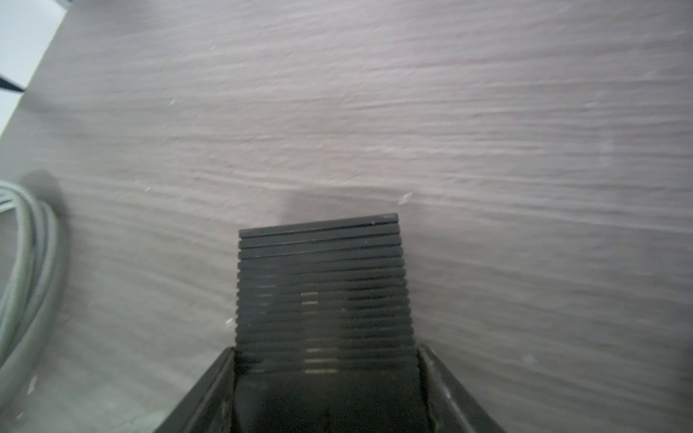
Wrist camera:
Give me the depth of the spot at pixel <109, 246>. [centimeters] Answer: around 17.9 cm
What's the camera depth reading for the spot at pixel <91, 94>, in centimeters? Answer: around 25.0 cm
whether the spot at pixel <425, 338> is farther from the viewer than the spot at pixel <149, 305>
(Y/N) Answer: N
